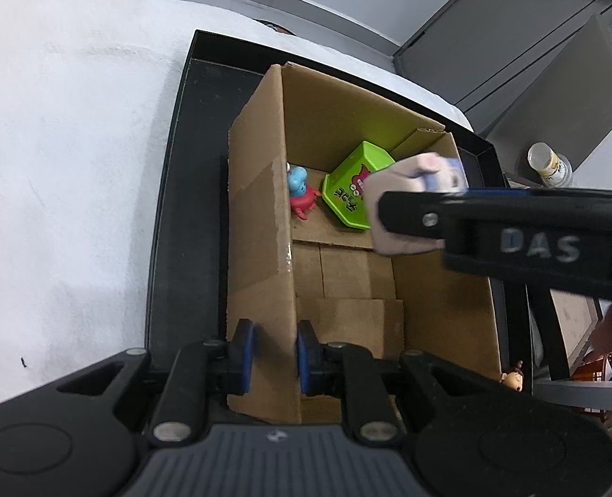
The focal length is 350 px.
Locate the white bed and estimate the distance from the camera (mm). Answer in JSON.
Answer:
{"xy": [19, 189], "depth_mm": 180}

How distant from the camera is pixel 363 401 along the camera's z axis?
0.07 metres

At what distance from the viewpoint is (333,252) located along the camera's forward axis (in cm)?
28.1

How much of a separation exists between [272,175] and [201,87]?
0.18 meters

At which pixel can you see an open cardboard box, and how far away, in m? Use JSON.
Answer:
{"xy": [260, 193], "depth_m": 0.171}

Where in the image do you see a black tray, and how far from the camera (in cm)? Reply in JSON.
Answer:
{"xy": [184, 165], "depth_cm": 24.8}

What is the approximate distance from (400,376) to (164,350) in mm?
160

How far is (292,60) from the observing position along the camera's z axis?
1.026 ft

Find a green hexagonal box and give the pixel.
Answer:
(355,184)

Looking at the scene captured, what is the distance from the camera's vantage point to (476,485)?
0.04 meters

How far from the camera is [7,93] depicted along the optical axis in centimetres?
18.6

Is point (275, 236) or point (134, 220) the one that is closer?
point (275, 236)

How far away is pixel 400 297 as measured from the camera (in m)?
0.29

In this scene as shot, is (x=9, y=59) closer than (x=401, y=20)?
Yes

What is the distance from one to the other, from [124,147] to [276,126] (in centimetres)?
13.6

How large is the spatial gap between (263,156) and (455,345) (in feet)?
0.59

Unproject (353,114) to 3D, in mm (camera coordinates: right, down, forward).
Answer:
(35, -95, 238)

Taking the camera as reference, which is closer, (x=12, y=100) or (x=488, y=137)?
(x=12, y=100)

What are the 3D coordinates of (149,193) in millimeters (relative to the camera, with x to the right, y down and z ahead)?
(-110, -39, 229)

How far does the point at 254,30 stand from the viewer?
1.106 feet

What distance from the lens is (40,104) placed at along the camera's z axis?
201 millimetres
